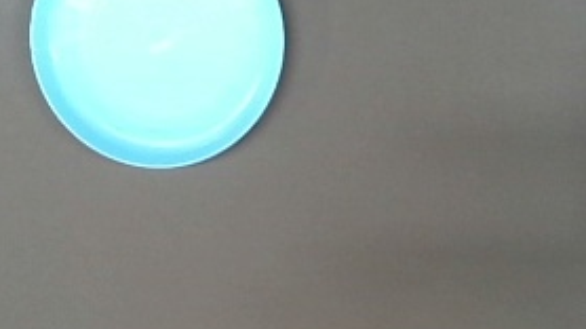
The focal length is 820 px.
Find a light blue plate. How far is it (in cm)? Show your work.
Position in the image: (157, 36)
Edges: (30, 37), (285, 37)
Apparent size = 285 - 30 = 255 px
Real size ≈ 18.6 cm
Depth = focal length × real size / apparent size = 820 × 18.6 / 255 = 59.8 cm
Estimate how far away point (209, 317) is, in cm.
64.9
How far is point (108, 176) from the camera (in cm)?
63.0
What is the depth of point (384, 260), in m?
0.631
